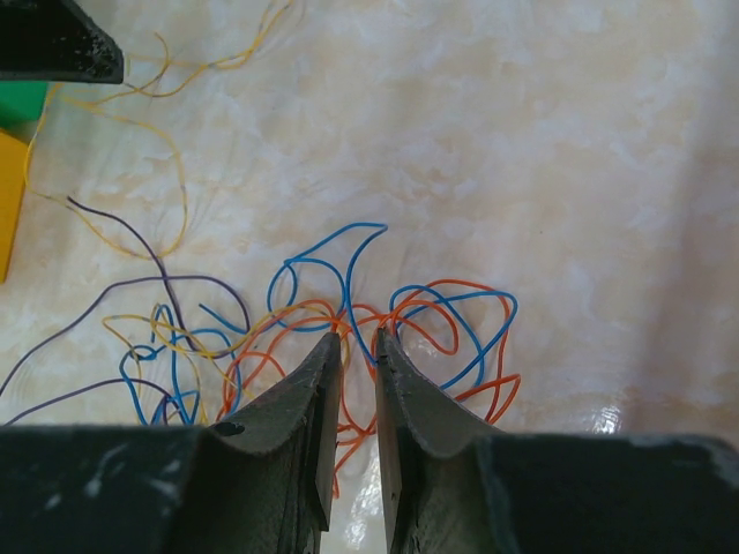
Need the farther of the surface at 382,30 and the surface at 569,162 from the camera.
The surface at 382,30.

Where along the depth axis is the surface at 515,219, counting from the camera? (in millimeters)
227 mm.

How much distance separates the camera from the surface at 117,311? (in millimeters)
279 mm.

